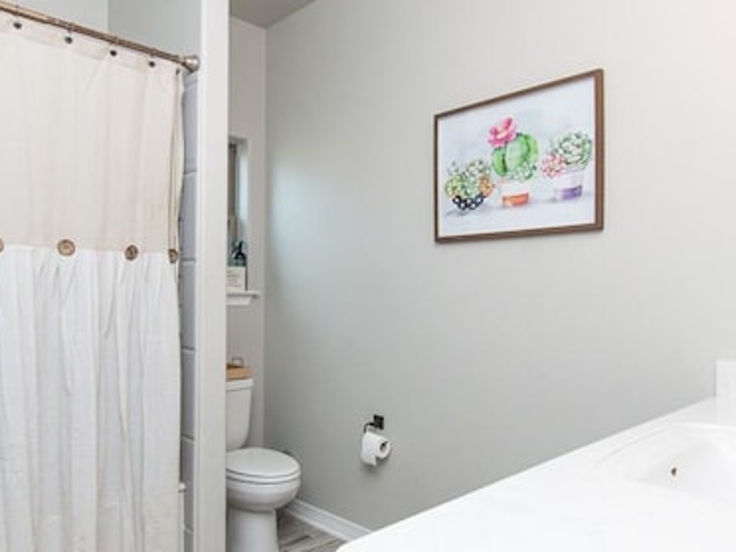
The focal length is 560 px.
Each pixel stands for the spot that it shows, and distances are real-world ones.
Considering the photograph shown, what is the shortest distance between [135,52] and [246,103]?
1.22 meters

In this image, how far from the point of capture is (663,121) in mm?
1757

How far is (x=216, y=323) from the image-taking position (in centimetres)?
193

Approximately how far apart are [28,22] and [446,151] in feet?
4.80

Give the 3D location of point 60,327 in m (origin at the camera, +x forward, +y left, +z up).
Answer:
(1.59, 0.92, -0.15)

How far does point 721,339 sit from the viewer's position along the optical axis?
1.62m

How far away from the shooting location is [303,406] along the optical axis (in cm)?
278

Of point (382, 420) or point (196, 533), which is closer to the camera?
point (196, 533)

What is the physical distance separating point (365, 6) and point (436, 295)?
1.35 m

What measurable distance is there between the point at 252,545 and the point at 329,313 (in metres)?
1.09

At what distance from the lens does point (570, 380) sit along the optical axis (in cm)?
191

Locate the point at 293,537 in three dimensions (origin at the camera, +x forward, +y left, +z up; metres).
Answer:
(2.57, 0.36, -1.24)

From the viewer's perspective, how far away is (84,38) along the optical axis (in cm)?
171

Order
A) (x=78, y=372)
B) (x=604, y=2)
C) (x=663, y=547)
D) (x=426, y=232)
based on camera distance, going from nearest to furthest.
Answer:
(x=663, y=547) < (x=78, y=372) < (x=604, y=2) < (x=426, y=232)

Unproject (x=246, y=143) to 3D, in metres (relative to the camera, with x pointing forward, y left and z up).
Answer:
(3.03, 0.67, 0.70)

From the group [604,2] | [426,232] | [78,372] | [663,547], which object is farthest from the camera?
[426,232]

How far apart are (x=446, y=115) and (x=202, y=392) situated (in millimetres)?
1393

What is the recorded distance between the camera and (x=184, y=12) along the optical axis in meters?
2.03

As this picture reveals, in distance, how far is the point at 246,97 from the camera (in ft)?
9.89

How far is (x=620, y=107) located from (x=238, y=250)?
1.92m

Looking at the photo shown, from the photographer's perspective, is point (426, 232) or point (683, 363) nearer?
point (683, 363)

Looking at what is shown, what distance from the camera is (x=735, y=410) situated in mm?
1420

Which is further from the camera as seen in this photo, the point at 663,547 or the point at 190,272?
the point at 190,272
